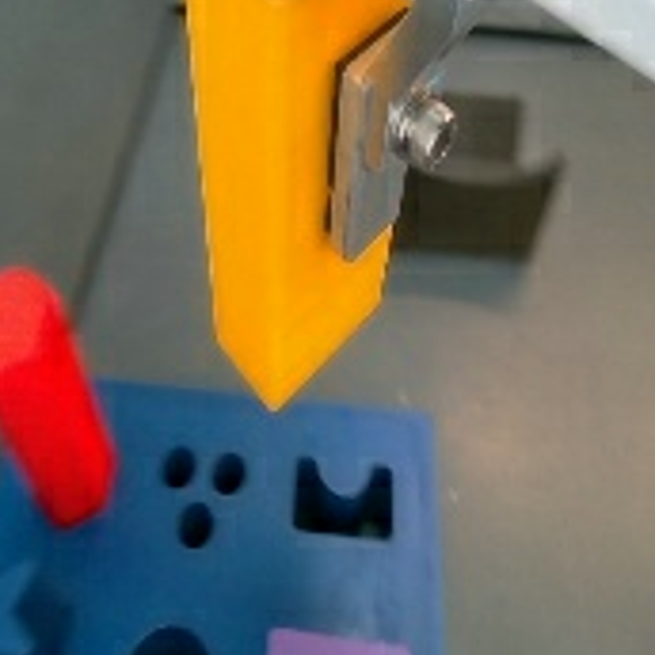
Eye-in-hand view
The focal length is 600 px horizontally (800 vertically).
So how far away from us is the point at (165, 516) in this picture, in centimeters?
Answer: The distance from the camera to the point at (165, 516) is 29.8 centimeters.
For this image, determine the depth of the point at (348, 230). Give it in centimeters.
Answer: In this image, the depth of the point at (348, 230) is roughly 13.7 centimeters.
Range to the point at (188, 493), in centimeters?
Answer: The point at (188, 493) has a depth from the camera of 30.4 centimeters.
